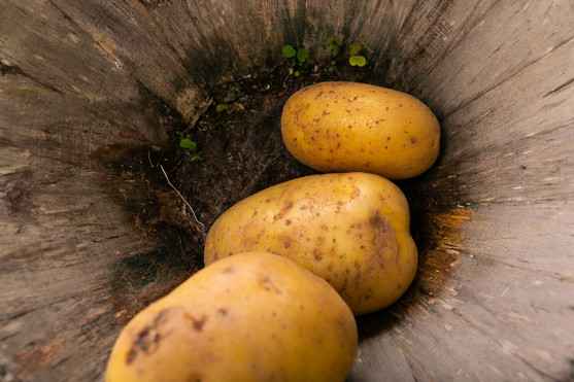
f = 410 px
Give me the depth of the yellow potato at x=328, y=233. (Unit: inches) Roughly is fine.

7 inches.

